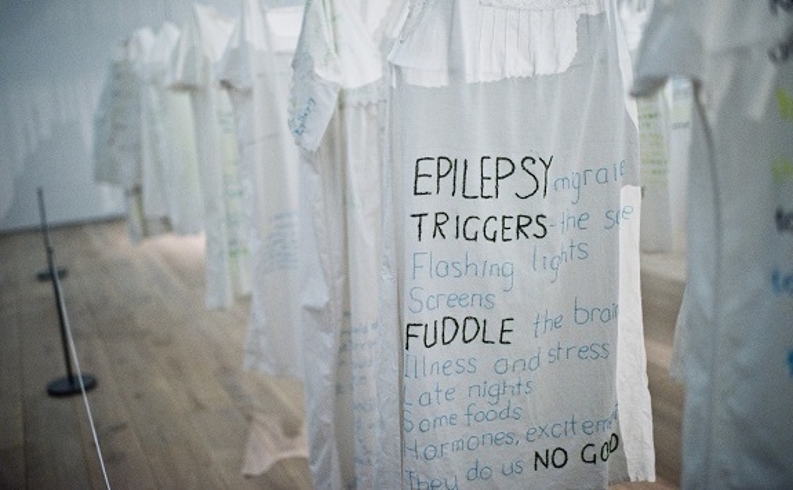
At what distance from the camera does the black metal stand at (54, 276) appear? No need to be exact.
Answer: The black metal stand at (54, 276) appears at a camera distance of 3.7 metres.
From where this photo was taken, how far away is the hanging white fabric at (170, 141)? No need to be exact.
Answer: Looking through the camera, the hanging white fabric at (170, 141) is about 4.6 metres away.
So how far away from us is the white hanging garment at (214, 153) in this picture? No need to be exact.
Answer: The depth of the white hanging garment at (214, 153) is 3.8 metres.
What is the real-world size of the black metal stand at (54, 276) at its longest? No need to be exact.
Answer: The true length of the black metal stand at (54, 276), not its pixel size, is 0.9 metres.
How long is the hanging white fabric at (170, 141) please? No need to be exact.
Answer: A ruler laid along the hanging white fabric at (170, 141) would read about 1.0 metres.
